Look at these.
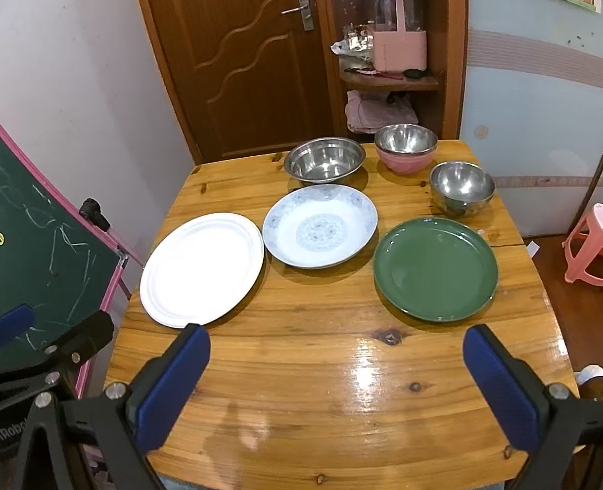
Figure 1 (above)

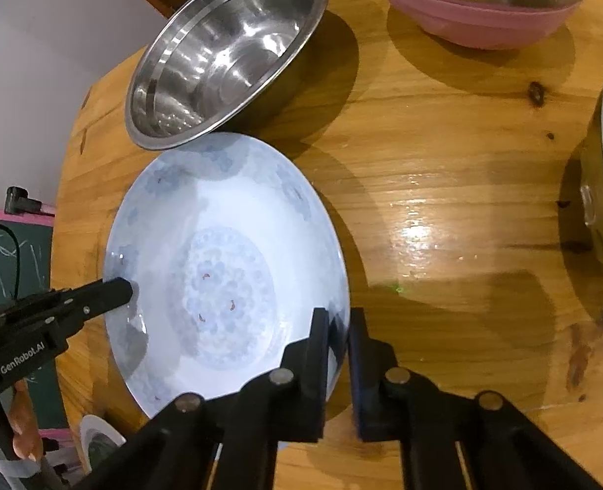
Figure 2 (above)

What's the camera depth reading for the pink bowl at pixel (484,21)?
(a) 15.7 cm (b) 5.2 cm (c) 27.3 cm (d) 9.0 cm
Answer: (d) 9.0 cm
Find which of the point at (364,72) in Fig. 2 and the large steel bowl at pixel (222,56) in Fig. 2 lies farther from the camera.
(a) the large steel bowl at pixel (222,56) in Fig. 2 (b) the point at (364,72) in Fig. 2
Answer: (a) the large steel bowl at pixel (222,56) in Fig. 2
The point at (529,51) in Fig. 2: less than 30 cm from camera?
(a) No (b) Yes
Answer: (b) Yes
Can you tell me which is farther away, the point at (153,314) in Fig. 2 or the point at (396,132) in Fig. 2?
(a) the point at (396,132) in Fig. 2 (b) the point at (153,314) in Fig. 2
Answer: (b) the point at (153,314) in Fig. 2
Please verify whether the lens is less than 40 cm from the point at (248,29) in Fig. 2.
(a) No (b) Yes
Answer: (b) Yes
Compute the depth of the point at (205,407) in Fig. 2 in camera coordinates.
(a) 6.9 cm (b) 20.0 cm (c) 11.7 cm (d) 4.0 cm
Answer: (a) 6.9 cm
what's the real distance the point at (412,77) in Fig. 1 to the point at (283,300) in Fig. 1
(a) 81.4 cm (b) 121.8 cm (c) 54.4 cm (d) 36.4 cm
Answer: (a) 81.4 cm
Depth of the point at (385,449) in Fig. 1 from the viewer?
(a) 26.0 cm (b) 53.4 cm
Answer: (a) 26.0 cm
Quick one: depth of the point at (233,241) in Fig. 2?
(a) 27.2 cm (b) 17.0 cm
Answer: (b) 17.0 cm
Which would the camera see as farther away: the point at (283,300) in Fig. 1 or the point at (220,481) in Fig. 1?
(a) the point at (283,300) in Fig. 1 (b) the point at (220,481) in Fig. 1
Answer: (a) the point at (283,300) in Fig. 1
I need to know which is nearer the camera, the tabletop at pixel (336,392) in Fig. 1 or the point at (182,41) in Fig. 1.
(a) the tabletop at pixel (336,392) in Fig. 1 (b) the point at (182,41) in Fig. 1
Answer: (a) the tabletop at pixel (336,392) in Fig. 1
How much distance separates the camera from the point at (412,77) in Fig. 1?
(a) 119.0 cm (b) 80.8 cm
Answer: (b) 80.8 cm
